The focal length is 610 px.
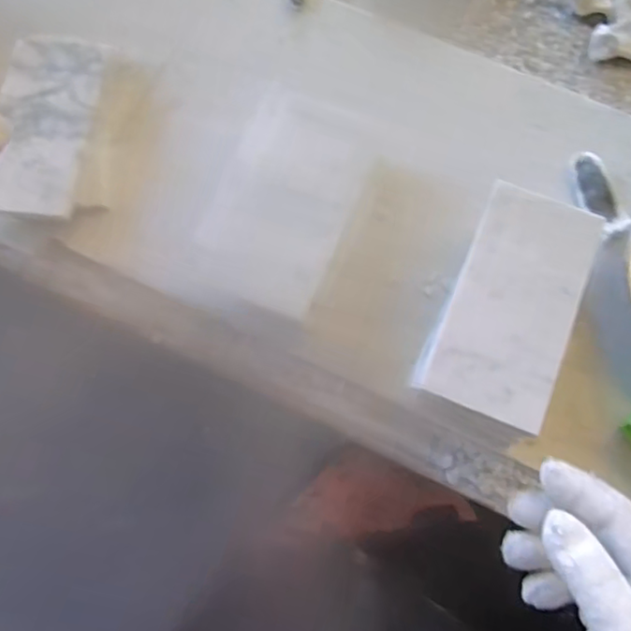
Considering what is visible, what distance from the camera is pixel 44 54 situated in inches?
19.86

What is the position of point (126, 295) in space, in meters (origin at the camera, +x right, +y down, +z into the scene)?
(-0.146, -0.017, 0.497)

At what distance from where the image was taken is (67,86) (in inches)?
19.45

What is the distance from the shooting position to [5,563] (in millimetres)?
671

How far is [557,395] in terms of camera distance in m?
0.435

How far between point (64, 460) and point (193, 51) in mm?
443

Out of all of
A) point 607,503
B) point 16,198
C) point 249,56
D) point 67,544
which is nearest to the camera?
point 607,503

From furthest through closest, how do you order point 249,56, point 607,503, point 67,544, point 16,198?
point 67,544, point 249,56, point 16,198, point 607,503

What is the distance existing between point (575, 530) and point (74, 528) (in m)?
0.554

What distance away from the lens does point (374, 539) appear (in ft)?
1.855

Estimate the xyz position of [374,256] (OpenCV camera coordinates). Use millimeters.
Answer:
(46, -45, 463)

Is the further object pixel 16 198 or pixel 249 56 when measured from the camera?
pixel 249 56

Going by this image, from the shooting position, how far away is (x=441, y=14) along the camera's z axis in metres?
0.525

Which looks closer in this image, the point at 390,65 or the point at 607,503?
the point at 607,503

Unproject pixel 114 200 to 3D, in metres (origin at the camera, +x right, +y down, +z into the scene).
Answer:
(-0.160, -0.094, 0.508)

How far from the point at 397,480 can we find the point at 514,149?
0.364m

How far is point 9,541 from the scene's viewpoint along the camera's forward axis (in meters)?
0.668

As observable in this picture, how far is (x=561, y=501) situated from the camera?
0.349m

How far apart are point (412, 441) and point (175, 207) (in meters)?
0.262

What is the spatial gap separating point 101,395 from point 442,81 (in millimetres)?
488

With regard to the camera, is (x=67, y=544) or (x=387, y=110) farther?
(x=67, y=544)

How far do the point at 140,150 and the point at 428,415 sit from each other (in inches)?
12.45

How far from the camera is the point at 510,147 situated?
490 mm
